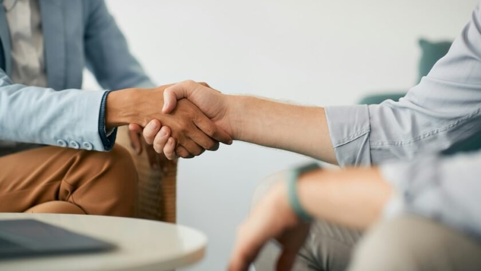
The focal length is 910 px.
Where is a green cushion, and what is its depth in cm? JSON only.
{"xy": [430, 55], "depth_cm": 212.3}
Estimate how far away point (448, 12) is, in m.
2.496
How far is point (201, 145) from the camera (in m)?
1.754
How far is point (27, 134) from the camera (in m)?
1.666
